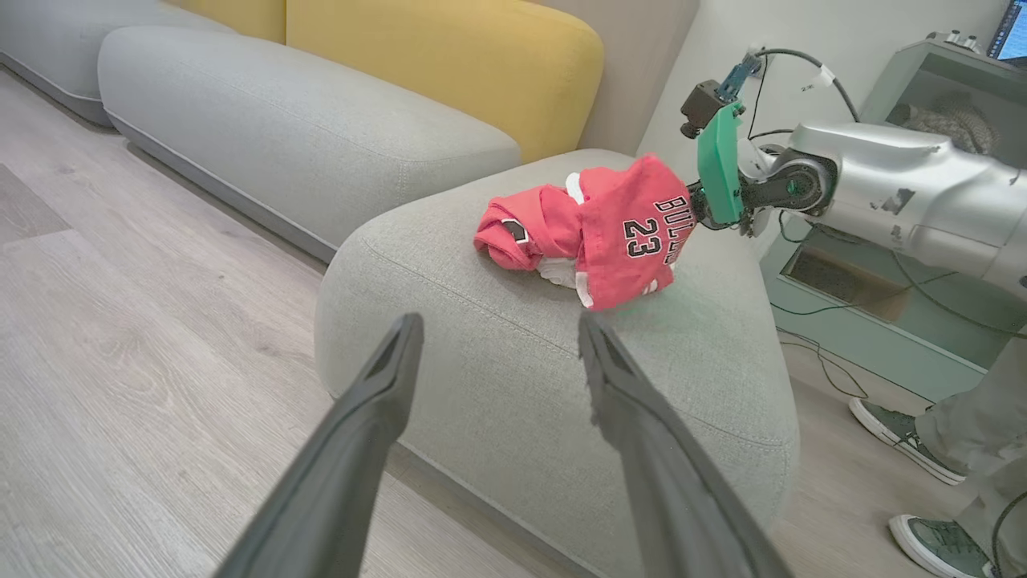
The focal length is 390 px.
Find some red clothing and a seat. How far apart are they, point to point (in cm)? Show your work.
Red clothing: pixel (610, 233), depth: about 36.9 cm
Seat: pixel (497, 417), depth: about 40.0 cm
Offset across the image: about 21.2 cm
Depth offset = 40.0 - 36.9 = 3.1 cm
Total distance = sqrt(offset across the image^2 + depth offset^2) = sqrt(21.2^2 + 3.1^2) = 21.4 cm
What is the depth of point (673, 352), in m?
0.387
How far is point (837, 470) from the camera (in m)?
0.833
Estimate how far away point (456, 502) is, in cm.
55.6
